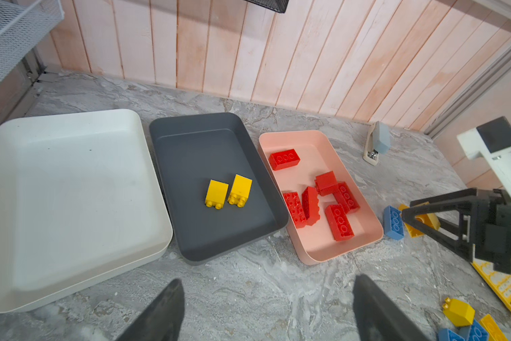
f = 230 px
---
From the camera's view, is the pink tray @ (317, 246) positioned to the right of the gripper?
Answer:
yep
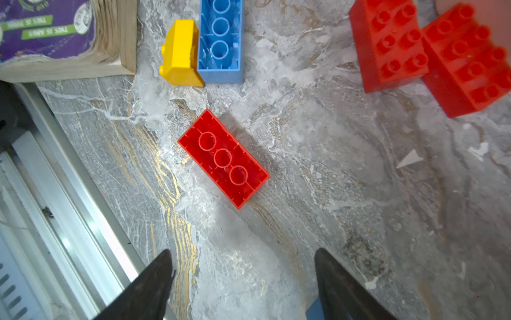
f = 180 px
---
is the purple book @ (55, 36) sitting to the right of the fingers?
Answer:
nope
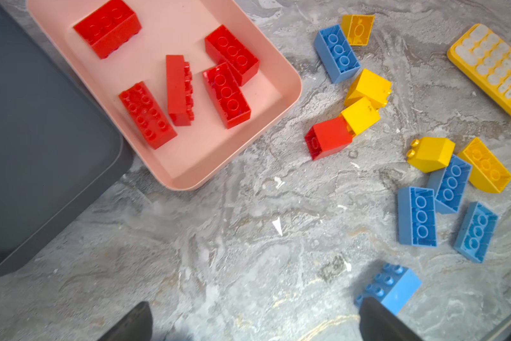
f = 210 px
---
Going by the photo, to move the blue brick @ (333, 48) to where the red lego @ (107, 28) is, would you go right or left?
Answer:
left
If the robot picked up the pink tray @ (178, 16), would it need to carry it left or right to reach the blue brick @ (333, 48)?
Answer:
right
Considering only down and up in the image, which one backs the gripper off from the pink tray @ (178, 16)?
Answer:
down
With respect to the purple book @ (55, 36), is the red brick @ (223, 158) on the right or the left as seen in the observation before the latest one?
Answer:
right
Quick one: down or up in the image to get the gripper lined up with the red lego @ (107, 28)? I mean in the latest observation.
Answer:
up
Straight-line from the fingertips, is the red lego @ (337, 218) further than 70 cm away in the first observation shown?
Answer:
nope
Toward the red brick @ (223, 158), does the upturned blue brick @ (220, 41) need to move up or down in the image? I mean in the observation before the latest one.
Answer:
down
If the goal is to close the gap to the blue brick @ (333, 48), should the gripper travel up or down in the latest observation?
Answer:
up
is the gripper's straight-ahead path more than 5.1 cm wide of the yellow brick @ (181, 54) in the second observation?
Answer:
yep
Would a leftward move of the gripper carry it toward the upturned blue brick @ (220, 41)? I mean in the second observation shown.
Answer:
yep
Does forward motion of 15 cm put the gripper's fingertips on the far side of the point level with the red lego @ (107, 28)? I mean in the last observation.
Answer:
nope
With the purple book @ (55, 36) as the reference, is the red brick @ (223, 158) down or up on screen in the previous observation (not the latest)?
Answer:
down
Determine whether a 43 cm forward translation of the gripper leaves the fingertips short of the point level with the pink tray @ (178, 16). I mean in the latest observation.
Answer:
nope
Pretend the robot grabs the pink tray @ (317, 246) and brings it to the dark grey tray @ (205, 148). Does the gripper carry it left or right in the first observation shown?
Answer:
left
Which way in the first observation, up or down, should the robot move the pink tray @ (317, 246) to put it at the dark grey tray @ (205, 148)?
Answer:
up
